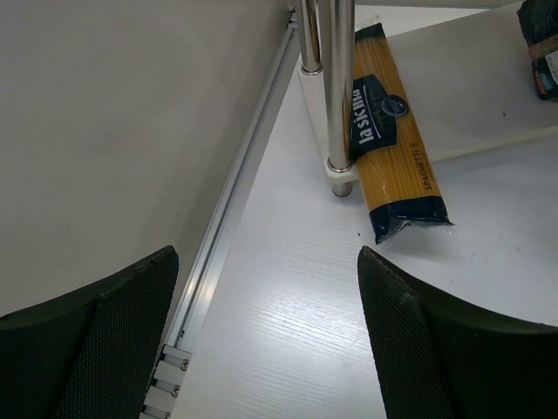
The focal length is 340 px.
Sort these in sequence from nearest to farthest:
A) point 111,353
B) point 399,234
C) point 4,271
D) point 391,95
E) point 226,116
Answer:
point 111,353
point 4,271
point 391,95
point 399,234
point 226,116

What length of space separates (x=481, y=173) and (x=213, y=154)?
36.1cm

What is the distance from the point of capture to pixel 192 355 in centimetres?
39.9

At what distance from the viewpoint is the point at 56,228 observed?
287 mm

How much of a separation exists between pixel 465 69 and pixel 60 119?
0.44 m

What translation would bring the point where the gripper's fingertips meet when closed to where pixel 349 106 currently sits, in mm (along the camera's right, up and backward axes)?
(68, 111, -154)

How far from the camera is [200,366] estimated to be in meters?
0.39

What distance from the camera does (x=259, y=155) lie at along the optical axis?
0.52 meters

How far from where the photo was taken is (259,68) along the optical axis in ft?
1.90

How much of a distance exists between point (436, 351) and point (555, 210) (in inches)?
17.32

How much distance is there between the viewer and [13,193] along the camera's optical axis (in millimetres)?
248

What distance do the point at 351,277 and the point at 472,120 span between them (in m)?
0.23

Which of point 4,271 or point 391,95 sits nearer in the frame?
point 4,271

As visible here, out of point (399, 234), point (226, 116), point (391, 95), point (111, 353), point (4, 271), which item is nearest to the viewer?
point (111, 353)

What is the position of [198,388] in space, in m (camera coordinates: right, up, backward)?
(-0.091, -0.197, -0.383)

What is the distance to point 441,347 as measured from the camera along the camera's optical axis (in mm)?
69

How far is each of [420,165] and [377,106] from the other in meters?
0.09

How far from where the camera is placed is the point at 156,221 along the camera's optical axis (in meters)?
0.41

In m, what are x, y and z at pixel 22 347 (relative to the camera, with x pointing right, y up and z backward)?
(-0.045, -0.024, -0.059)

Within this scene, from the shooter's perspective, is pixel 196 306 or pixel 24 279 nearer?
pixel 24 279

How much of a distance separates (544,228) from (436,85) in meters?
0.21

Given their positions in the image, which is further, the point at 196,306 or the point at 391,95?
the point at 196,306

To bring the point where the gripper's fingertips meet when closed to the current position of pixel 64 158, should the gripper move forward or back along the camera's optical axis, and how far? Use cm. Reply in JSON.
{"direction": "forward", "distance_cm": 13.2}

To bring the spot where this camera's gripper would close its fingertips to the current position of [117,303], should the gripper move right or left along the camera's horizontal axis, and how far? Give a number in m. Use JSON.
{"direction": "left", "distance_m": 0.038}

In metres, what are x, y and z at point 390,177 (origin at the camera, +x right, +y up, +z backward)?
(0.113, 0.036, -0.349)

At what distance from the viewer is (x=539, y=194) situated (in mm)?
410

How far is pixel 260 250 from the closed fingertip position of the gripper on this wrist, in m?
0.29
